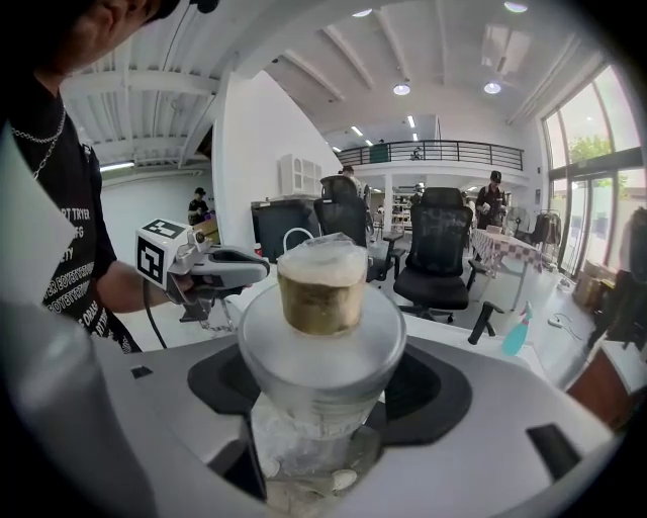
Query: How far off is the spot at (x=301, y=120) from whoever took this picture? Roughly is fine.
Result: It's roughly 2.6 m from the lens.
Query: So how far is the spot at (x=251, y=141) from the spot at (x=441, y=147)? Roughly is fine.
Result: Roughly 6.4 m in a straight line.
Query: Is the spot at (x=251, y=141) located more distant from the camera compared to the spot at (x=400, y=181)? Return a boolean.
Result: False
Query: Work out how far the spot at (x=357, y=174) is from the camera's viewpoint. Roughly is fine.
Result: 5.9 m, roughly.
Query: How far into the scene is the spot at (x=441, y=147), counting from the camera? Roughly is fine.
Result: Its depth is about 4.0 m.
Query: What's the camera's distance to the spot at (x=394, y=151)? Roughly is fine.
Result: Depth: 5.0 m.
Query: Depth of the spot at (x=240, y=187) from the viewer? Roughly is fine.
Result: It's about 1.2 m away.
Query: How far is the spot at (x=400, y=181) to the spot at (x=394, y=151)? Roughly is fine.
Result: About 1.3 m, straight-line.
